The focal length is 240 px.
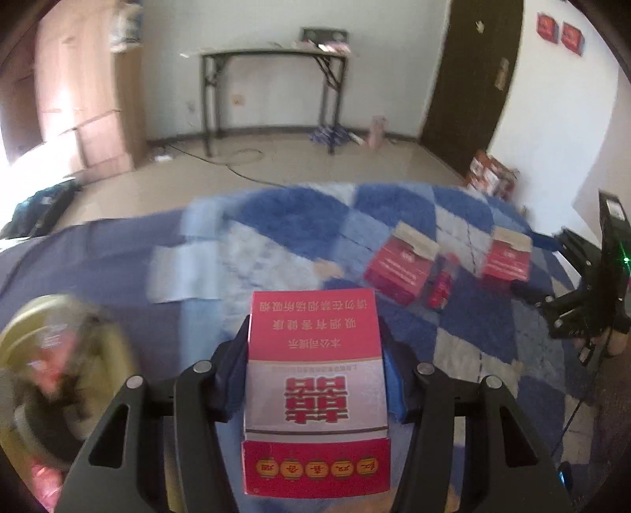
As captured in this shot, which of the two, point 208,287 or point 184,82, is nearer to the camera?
point 208,287

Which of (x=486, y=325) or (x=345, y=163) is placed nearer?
(x=486, y=325)

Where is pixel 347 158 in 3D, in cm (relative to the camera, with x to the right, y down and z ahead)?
(22.8, -64.9, 146.9)

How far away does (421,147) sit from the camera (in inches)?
75.29

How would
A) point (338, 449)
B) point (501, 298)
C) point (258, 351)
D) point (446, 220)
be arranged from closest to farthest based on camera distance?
point (338, 449) < point (258, 351) < point (501, 298) < point (446, 220)

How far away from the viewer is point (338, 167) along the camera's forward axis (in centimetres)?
136.1

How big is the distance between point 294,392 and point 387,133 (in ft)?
7.33

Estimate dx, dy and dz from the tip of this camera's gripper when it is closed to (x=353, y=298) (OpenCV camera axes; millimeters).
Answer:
(18, -17, -28)

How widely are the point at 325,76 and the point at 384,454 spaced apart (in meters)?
1.79

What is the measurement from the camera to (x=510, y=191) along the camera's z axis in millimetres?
988

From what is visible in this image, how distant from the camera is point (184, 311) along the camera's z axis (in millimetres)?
192

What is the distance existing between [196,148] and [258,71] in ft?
2.33

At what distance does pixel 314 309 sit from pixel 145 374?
0.546 feet

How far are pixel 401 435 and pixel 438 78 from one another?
233.6 centimetres

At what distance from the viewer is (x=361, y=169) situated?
4.574 feet

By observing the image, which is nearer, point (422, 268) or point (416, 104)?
point (422, 268)

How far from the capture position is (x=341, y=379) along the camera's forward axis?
80 millimetres

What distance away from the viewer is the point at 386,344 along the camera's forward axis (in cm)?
9.0

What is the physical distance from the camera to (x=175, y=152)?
135.8 centimetres

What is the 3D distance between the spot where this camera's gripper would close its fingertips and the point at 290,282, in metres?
0.10

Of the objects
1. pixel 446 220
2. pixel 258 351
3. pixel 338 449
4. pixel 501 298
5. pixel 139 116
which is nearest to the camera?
pixel 338 449

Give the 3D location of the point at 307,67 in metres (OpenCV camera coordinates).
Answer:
(-0.037, -1.370, 1.334)

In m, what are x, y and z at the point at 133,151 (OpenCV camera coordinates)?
(-1.201, -0.706, 1.151)

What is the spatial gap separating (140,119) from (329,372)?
193.5 centimetres

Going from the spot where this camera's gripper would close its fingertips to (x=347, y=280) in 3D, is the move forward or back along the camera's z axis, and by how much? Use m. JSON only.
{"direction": "forward", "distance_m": 0.103}

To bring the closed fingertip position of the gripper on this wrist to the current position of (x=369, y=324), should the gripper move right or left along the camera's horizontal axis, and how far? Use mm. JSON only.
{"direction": "right", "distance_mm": 24}

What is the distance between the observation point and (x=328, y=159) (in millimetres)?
1430
